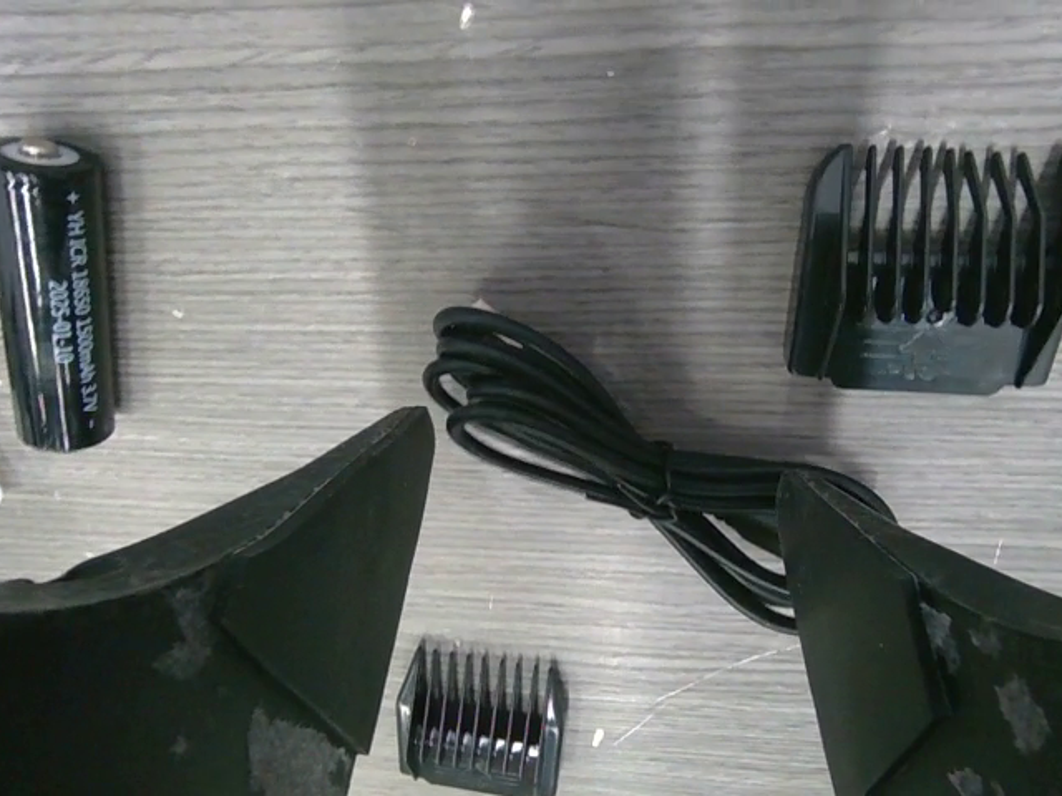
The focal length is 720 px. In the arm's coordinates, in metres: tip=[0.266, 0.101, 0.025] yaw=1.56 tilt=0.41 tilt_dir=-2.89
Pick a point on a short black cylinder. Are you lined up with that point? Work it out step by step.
Short black cylinder: at (40, 174)
Where the gripper would land: (598, 468)
Offset right in the picture: about -0.102 m
Offset up in the picture: about 0.060 m
Picture right, in the arm's axes = (cos(yaw), sin(yaw)) = (cos(1.56), sin(1.56)) = (0.011, 1.000)
Picture up, in the arm's axes = (-sin(yaw), cos(yaw)) = (-1.000, 0.011)
Move = offset right * picture right + offset up * picture up = -0.102 * (0.011, 1.000) + 0.060 * (-1.000, 0.011) = (-0.061, -0.101) m
Target = tip + move = (0.266, 0.101) + (-0.061, -0.101) = (0.205, 0.000) m
Length of the move = sqrt((-0.061)^2 + (-0.101)^2) = 0.118 m
Lined up (within 0.02 m)? 0.118 >= 0.02, so no
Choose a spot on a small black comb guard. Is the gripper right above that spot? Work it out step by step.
Small black comb guard: at (935, 294)
Where the gripper would land: (598, 468)
Offset right in the picture: about 0.061 m
Offset up in the picture: about 0.043 m
Picture right, in the arm's axes = (cos(yaw), sin(yaw)) = (cos(1.56), sin(1.56)) = (0.011, 1.000)
Picture up, in the arm's axes = (-sin(yaw), cos(yaw)) = (-1.000, 0.011)
Move = offset right * picture right + offset up * picture up = 0.061 * (0.011, 1.000) + 0.043 * (-1.000, 0.011) = (-0.042, 0.061) m
Target = tip + move = (0.266, 0.101) + (-0.042, 0.061) = (0.224, 0.162) m
Length of the move = sqrt((-0.042)^2 + 0.061^2) = 0.074 m
Lined up (within 0.02 m)? 0.074 >= 0.02, so no
